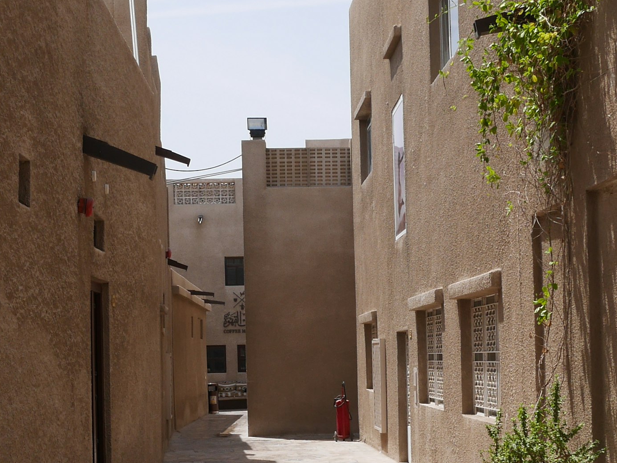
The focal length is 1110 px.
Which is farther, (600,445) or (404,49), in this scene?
(404,49)

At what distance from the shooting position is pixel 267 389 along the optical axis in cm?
2473

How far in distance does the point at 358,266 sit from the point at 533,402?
12494 millimetres

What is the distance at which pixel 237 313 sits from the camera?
40.4 metres

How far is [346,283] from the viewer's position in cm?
2504

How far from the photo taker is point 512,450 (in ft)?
26.4

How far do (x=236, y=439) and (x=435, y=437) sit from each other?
32.2ft

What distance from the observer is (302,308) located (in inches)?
977

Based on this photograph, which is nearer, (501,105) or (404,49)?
(501,105)

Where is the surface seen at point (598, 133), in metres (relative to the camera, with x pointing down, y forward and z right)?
(-0.65, 7.75, 1.98)

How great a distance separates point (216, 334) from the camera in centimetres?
4068

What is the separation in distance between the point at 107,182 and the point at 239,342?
30606 mm

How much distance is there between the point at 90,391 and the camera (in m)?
9.59

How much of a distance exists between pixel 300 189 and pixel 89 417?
52.9 ft

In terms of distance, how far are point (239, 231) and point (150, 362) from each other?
88.8 ft

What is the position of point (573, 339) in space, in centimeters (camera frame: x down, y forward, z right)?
(82, 842, 201)

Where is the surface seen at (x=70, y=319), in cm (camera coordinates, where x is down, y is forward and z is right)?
(71, 888, -191)

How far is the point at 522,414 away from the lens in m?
8.15

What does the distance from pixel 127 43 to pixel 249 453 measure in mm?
9471

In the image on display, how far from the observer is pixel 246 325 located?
25.4 metres
